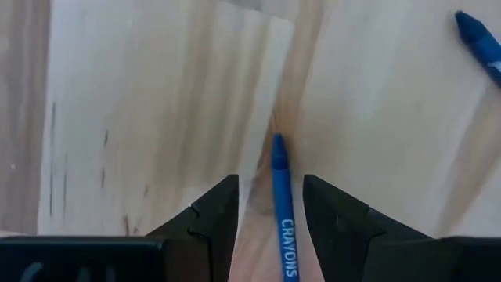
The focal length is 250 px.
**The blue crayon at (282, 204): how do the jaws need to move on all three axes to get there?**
0.4 cm to the right, 0.9 cm down and 0.1 cm forward

